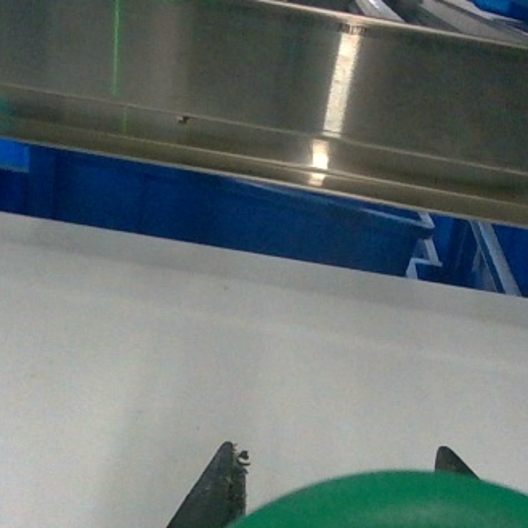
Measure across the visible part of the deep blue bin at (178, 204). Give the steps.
Real span ≈ 44.4 cm
Opposite edges: (31, 180), (415, 244)
Apparent span = √((415 - 31)² + (244 - 180)²) = 389 px
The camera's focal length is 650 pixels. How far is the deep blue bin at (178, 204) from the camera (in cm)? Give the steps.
Distance = focal length · real span / apparent span = 650 · 44.4 / 389 = 74.2 cm
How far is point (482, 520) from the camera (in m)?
0.071
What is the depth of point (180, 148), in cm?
39.4
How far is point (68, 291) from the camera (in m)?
0.410
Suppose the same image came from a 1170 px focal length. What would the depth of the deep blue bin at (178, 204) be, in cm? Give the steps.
Distance = focal length · real span / apparent span = 1170 · 44.4 / 389 = 133.5 cm
